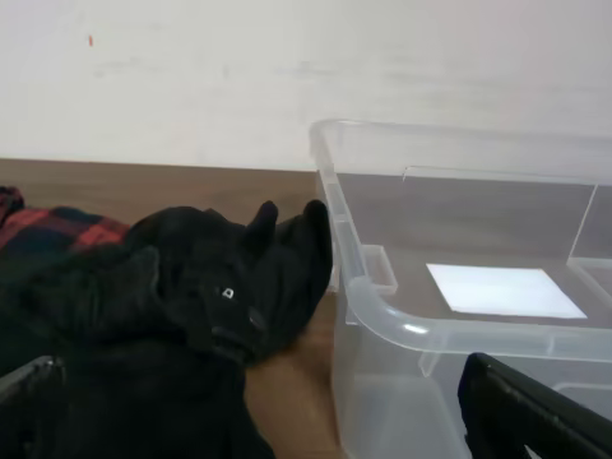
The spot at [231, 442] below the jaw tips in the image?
Yes.
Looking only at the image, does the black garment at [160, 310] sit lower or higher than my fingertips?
Higher.
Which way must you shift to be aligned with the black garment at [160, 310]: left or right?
Left.
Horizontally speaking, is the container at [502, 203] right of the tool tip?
Yes.
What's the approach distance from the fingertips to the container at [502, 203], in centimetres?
About 32.5 cm.
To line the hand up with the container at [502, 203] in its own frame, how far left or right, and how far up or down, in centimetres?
25.7 cm right, 9.0 cm down.
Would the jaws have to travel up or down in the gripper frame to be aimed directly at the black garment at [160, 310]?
Down.
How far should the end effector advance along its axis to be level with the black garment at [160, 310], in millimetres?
About 126 mm.
